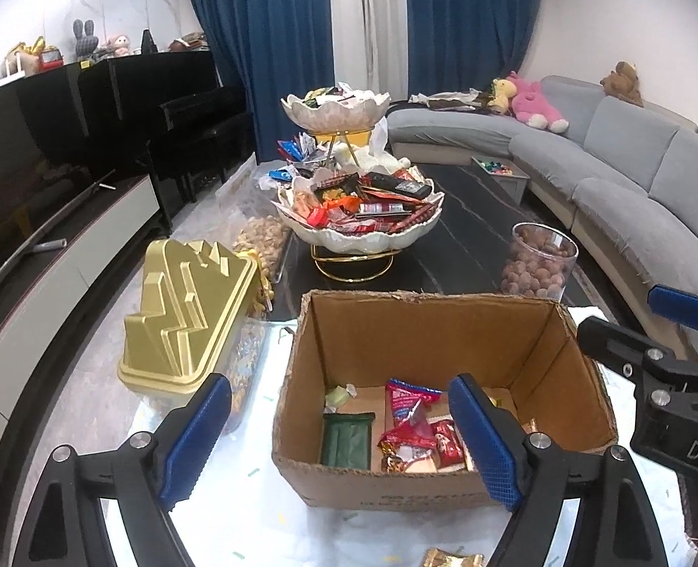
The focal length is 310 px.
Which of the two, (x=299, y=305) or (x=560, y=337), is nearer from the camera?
(x=560, y=337)

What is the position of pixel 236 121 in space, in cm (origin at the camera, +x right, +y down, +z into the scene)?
(-79.2, -116.6, 191.3)

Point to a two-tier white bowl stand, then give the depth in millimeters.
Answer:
[360, 242], 428 millimeters

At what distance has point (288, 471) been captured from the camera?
156mm

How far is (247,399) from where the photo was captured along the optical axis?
344 mm

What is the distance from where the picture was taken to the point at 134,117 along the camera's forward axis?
3.785 feet

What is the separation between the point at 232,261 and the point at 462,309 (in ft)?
0.862

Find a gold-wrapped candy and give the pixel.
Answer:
(453,564)

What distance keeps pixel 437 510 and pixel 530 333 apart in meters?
0.193

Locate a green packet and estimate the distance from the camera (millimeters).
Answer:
(347, 440), 280 millimeters

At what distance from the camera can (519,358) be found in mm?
291

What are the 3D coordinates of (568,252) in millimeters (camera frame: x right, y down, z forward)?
(296, -44, 344)

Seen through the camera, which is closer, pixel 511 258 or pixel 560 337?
pixel 560 337

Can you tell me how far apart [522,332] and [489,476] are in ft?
0.759

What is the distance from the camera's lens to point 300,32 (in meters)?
1.786

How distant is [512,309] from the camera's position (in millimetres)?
251

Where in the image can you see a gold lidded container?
(187, 313)

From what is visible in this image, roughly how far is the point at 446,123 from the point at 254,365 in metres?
1.775

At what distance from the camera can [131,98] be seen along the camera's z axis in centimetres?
119.8

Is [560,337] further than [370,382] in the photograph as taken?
No

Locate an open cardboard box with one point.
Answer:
[424, 339]

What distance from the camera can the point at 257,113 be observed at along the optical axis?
2200 mm
